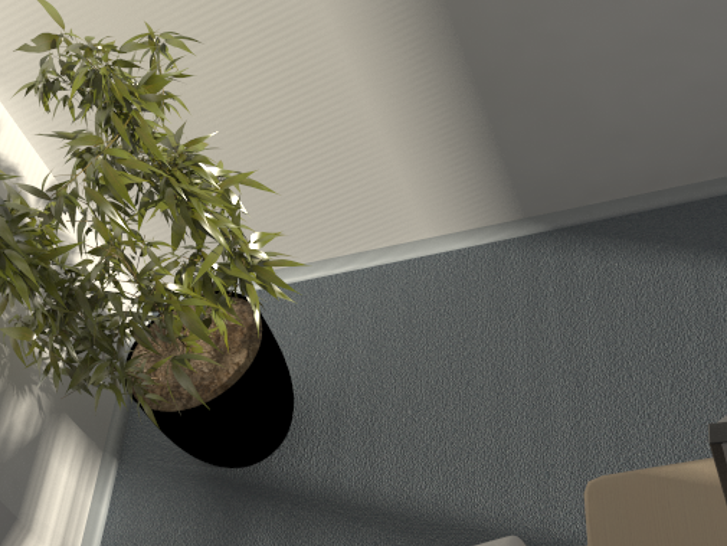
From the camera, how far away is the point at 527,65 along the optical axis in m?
2.80

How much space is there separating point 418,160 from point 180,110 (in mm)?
566

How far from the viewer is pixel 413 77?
2.84 metres

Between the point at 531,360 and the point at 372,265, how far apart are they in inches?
22.1

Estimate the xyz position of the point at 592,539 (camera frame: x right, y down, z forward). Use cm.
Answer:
(28, 32, 155)

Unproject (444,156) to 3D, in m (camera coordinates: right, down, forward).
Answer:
(0.19, -0.28, 3.01)

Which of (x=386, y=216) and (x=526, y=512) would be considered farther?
(x=386, y=216)

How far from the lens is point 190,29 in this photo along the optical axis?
9.11 feet

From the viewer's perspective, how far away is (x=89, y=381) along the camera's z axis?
8.51ft

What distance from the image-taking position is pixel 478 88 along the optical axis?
112 inches

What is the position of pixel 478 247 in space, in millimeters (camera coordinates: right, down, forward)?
(288, -65, 3187)

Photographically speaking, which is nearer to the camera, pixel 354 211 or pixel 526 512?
pixel 526 512

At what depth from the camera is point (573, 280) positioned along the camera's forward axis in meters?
3.01

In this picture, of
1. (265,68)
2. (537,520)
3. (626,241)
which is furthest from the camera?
(626,241)

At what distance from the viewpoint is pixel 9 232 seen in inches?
90.5

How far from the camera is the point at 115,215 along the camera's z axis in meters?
2.32

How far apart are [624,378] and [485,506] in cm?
41

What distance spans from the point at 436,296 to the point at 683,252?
0.60 m

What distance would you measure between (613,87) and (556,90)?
0.43ft

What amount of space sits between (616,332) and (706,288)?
8.9 inches

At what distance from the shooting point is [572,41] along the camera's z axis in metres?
2.74

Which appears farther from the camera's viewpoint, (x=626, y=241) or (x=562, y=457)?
(x=626, y=241)

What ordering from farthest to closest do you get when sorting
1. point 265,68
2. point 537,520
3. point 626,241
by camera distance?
point 626,241
point 265,68
point 537,520
